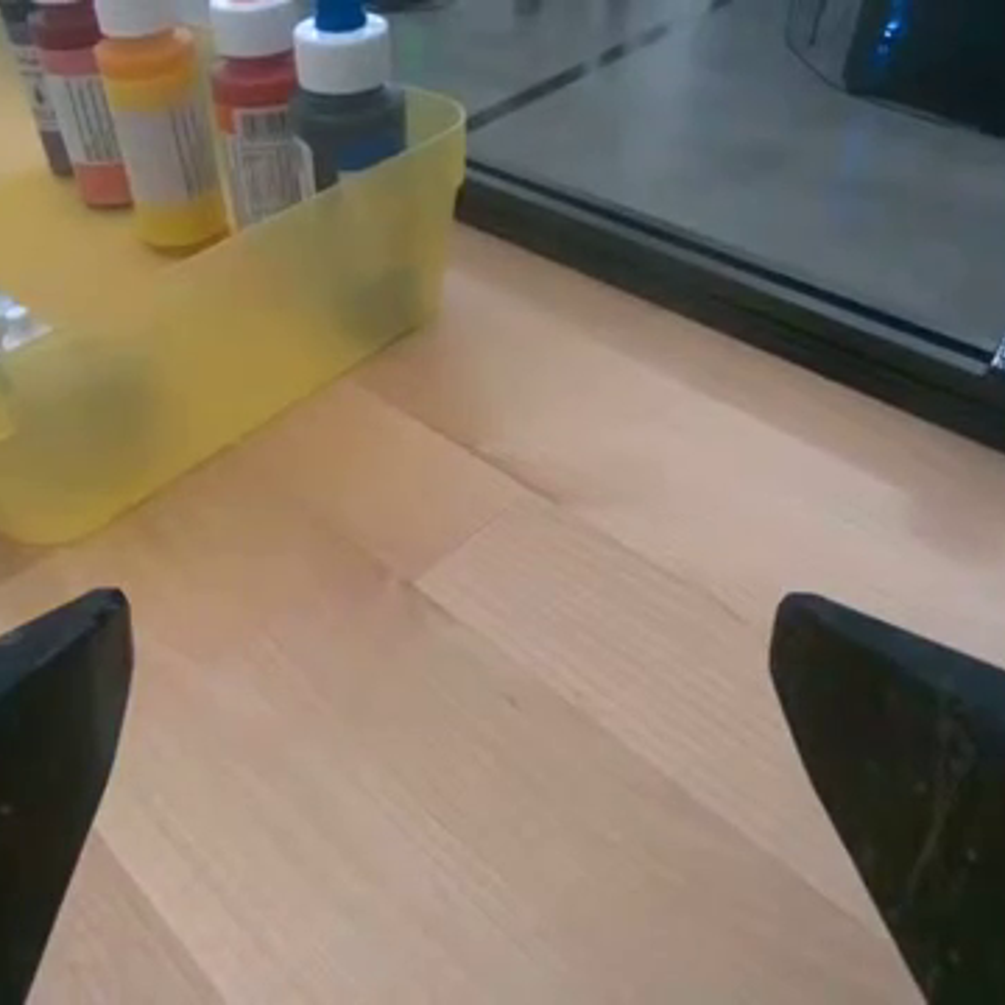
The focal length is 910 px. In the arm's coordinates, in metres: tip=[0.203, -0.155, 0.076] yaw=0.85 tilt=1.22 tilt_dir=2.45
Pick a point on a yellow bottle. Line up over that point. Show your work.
Yellow bottle: pixel (149, 73)
Going straight down, the gripper lands at: (468, 964)
Error right in the image ≈ -0.089 m
Error up in the image ≈ 0.261 m
Image right, in the arm's axes = (cos(yaw), sin(yaw)) = (cos(0.85), sin(0.85)) = (0.660, 0.751)
Image up, in the arm's axes = (-sin(yaw), cos(yaw)) = (-0.751, 0.660)
Move = error right · image right + error up · image up = -0.089 · (0.660, 0.751) + 0.261 · (-0.751, 0.660) = (-0.255, 0.105) m
New position = tip + move = (0.203, -0.155) + (-0.255, 0.105) = (-0.052, -0.050) m
Length of the move = √((-0.255)² + 0.105²) = 0.276 m
Lined up before moving (within 0.02 m)? 0.276 ≥ 0.02, so no
